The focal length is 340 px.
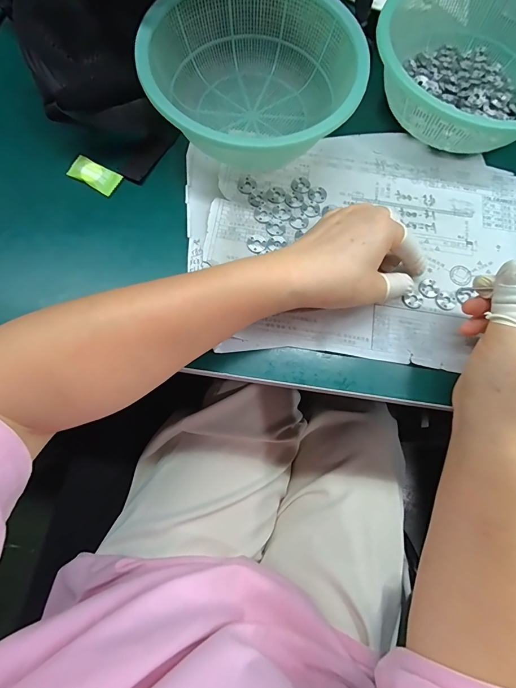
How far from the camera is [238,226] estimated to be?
1.018ft

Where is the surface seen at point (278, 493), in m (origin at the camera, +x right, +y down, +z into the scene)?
(0.027, 0.201, 0.463)

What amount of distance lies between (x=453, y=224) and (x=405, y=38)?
0.696 feet

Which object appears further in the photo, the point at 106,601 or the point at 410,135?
the point at 410,135

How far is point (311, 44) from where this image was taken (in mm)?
333

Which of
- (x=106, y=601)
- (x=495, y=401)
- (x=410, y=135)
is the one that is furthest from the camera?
(x=410, y=135)

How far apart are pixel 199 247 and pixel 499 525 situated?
30.4cm

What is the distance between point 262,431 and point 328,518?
0.13 metres

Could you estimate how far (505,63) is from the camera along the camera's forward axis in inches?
14.07

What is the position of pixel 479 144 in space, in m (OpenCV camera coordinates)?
(0.210, -0.189, 0.327)

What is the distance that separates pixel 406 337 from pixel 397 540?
0.28 m

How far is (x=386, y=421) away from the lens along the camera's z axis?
0.50m

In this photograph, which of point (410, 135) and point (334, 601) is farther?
point (334, 601)

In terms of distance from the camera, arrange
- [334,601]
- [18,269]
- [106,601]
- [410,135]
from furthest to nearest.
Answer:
[334,601]
[410,135]
[18,269]
[106,601]

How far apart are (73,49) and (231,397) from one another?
373 millimetres

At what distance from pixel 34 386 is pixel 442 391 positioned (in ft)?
0.96

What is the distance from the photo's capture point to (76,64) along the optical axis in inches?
11.36

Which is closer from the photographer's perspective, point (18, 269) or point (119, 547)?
point (18, 269)

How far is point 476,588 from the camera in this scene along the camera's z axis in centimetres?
23.4

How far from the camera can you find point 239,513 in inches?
16.53

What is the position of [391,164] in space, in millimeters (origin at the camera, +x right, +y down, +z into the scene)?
(129, -173, 333)

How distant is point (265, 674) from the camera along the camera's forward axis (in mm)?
258

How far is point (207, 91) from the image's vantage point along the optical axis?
34.5 cm
